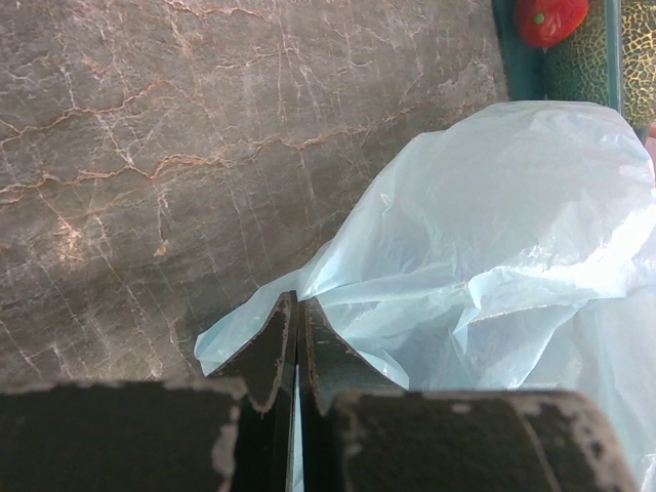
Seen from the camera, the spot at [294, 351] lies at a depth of 9.8 cm.
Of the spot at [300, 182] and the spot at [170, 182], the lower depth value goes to the spot at [170, 182].
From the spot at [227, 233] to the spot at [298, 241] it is 4.1 cm.
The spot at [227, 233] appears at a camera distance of 17.6 cm.
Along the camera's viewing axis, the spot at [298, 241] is 20.7 cm out.
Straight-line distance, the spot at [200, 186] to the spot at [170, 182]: 1.2 cm.
